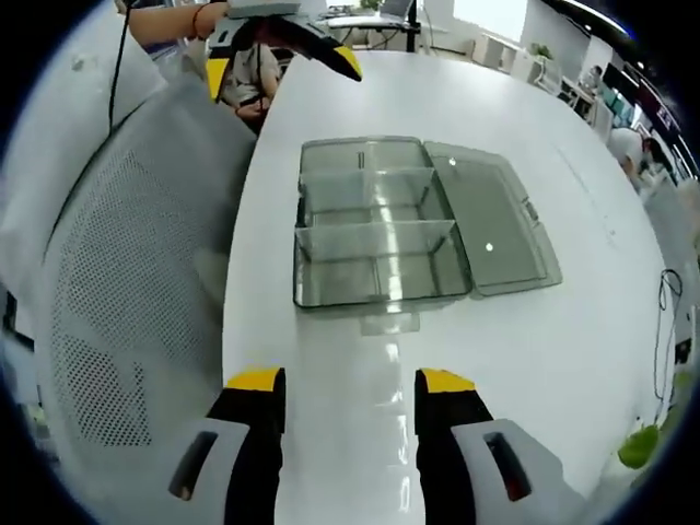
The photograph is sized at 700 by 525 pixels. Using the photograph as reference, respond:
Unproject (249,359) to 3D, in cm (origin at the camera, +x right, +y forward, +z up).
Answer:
(-8.1, 16.2, -7.3)

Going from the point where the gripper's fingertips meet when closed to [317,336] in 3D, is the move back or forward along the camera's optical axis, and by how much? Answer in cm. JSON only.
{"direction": "forward", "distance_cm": 4.5}

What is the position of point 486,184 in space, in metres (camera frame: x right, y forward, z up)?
(0.139, 0.198, 0.086)

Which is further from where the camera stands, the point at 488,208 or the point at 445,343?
the point at 488,208

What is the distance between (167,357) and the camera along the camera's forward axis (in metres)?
0.133

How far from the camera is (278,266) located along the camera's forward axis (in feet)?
0.638

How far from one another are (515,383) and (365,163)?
25.4 centimetres

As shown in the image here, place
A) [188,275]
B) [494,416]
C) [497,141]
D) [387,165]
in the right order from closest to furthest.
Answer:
[494,416] → [188,275] → [387,165] → [497,141]

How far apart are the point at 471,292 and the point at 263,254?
0.174 meters

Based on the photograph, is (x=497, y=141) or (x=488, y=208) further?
(x=497, y=141)

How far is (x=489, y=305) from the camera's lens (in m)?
0.174

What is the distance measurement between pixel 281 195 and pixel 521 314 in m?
0.265

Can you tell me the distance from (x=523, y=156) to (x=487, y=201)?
0.628ft

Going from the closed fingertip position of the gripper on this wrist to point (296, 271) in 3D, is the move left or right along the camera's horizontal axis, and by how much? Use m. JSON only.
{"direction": "left", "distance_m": 0.038}

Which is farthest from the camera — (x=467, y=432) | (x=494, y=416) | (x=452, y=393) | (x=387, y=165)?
(x=387, y=165)

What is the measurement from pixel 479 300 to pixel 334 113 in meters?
0.320

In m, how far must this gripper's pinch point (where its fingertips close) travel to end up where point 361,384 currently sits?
0.038

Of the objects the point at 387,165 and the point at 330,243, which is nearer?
the point at 330,243

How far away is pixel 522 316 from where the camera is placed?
0.550ft

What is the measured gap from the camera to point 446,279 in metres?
0.169

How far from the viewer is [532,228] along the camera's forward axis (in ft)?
0.580

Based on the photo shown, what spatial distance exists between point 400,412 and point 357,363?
51 mm

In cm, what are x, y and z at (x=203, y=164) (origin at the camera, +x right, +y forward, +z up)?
(-17.2, 21.2, 12.1)

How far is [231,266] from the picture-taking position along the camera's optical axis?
0.641 feet

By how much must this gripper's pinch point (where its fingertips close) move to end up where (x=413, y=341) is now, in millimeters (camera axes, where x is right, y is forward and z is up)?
(44, 41, 5)

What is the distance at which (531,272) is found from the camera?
15.9 cm

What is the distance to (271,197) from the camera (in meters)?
0.228
